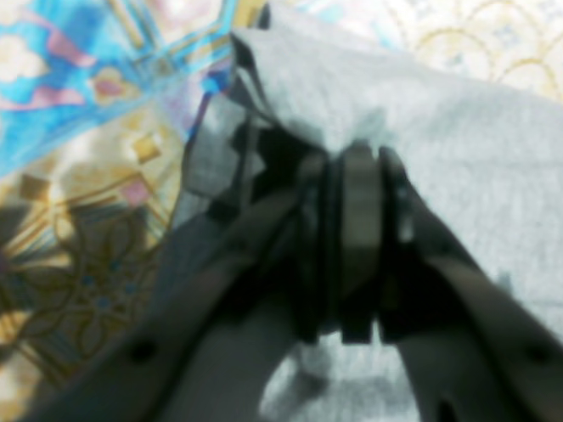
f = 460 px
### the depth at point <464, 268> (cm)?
7.9 centimeters

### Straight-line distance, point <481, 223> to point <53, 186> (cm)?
14.7 centimeters

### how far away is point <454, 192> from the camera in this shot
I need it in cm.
16.2 centimeters

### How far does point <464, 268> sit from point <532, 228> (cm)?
11.0 centimeters

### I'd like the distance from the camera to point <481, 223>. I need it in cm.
16.4 centimeters

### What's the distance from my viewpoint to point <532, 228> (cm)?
16.8 centimeters

